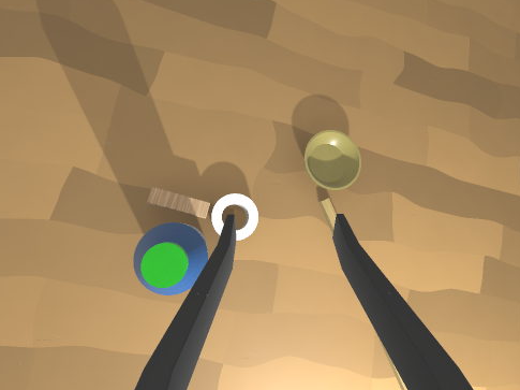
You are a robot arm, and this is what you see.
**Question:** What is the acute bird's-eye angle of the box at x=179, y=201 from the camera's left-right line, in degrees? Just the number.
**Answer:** 15

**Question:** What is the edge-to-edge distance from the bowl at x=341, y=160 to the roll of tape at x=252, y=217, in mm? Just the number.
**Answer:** 79

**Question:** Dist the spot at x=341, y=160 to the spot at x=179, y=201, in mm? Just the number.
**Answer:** 220

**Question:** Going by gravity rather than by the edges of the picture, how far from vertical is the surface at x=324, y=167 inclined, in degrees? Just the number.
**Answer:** 90

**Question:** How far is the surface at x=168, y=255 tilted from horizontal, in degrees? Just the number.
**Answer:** 0

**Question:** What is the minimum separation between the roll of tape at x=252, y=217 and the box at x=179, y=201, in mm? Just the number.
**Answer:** 5

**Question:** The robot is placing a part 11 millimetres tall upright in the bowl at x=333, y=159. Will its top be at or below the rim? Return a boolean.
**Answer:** True

